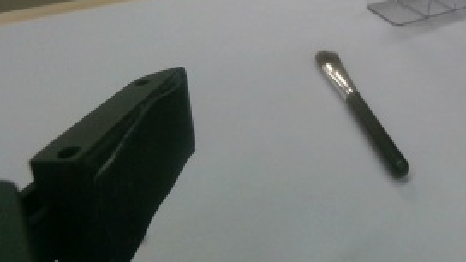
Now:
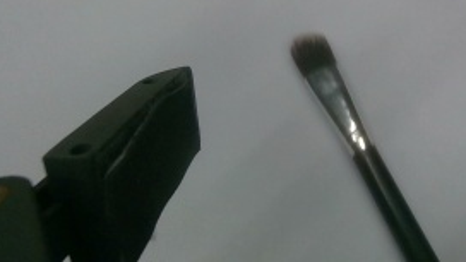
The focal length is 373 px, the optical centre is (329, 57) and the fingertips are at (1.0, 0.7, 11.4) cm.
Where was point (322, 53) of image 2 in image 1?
[334, 56]
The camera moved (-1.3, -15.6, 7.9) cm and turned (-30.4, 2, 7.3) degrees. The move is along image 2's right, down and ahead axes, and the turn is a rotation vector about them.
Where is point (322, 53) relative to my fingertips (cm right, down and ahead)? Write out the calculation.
Match in image 1: (334, 56)
Lens distortion: small
Without the rotation = (334, 56) rotated by (30.4, -2, -7.3) degrees = (306, -162)
Disparity in y = -162 - 53 = -215 px
Pixels from centre = -162 - 57 = -219 px
Depth = (focal length · move down - pixels from centre · move ahead) / disparity = (373 · (-15.6) - (-219) · 7.9) / (-215) = (-5818.8 - (-1730.1)) / (-215) = -4088.7 / (-215) = 19.0 cm
Right of the camera = (x - centre x) · depth / focal length = (322 - 329) · 19.0 / 373 = -0.4 cm
Down from the camera = (y - centre y) · depth / focal length = (53 - 57) · 19.0 / 373 = -0.2 cm
From the fingertips = (right, down, depth) - fingertips = (-0.4, -0.2, 19.0) - (1.0, 0.7, 11.4) = (-1.4, -0.9, 7.6) cm
Would closing now pinch that exact spot? no
